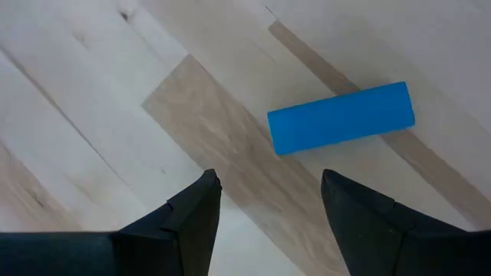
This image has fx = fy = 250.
Is the long blue block seen at (341, 119) on the left or right of the gripper as seen in the photo? -> Right
How much more forward travel do the fingers need to be level with the long blue block seen at (341, 119)? No need to be exact. Don't use digits. -> Three centimetres
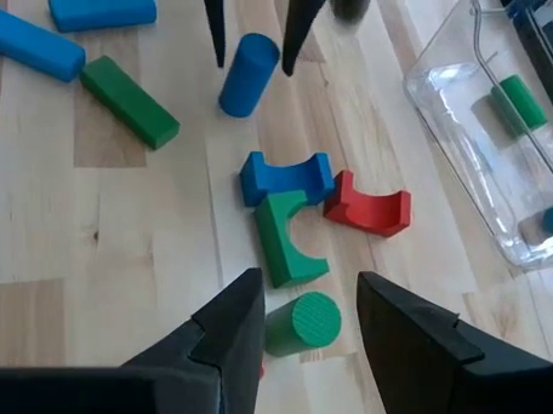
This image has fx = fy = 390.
How much more forward travel do the fingers need to be level with the green cylinder seen at (303, 325)? No need to be exact. Don't use digits. -> Eight centimetres
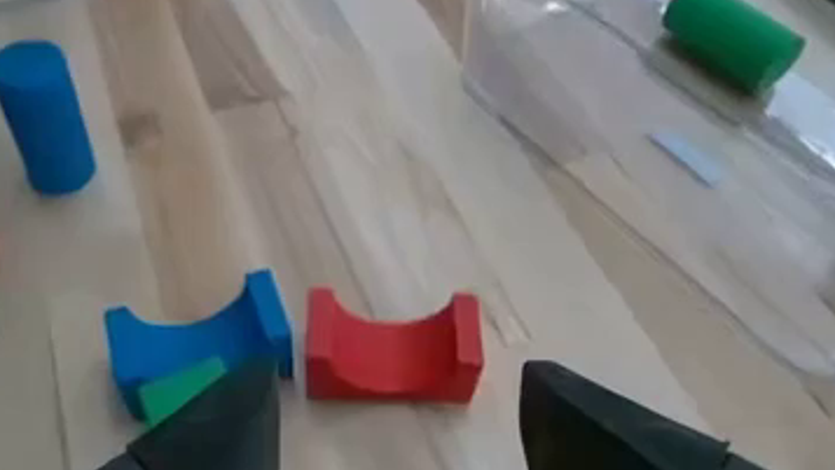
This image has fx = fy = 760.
How much more forward travel do the fingers need to be level with the trays seen at (698, 113)? No need to be exact. Don't use digits. -> Twenty-eight centimetres
